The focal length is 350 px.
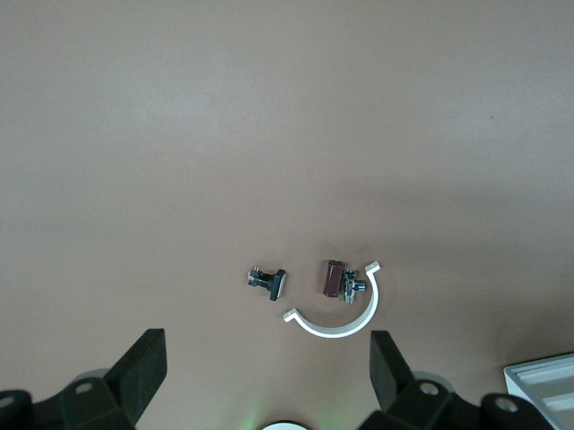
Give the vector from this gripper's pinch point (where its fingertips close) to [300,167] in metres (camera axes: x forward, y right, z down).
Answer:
(0.433, 0.028, -0.151)

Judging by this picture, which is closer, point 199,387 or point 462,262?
point 462,262

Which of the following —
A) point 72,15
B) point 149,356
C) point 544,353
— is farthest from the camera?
point 544,353

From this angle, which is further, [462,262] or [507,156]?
[462,262]

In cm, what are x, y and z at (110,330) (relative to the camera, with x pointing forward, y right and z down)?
(68.3, -35.4, 22.0)

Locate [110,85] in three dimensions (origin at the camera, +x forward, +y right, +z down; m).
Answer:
(0.584, -0.303, -0.226)

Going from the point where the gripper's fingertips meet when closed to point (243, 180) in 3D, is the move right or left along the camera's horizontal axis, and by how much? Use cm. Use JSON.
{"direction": "left", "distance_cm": 7.0}

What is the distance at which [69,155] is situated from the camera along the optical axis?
61.3 centimetres

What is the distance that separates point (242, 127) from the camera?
58.8cm

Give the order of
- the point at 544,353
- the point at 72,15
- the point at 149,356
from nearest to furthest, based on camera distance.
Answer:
the point at 149,356, the point at 72,15, the point at 544,353

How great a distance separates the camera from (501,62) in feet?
1.79

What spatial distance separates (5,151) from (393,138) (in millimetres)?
683

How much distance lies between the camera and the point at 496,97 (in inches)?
21.94

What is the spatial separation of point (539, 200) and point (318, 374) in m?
0.51

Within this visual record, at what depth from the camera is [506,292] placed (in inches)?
24.63

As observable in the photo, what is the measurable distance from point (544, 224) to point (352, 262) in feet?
1.10

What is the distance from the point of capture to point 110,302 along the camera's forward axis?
670 mm

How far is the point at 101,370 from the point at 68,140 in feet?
1.50

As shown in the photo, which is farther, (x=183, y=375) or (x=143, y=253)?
(x=183, y=375)

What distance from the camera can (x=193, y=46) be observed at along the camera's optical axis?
0.56 metres

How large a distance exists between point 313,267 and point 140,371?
0.52 m

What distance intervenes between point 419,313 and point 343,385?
0.686 feet

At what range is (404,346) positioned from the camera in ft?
2.16

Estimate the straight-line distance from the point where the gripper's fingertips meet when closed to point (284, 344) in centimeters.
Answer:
53.7

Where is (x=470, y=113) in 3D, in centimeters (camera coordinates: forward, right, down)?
(56.4, 29.5, -17.3)

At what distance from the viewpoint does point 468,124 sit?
56.8 cm

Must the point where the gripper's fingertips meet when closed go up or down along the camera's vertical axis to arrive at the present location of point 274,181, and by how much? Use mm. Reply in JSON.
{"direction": "up", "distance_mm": 127}
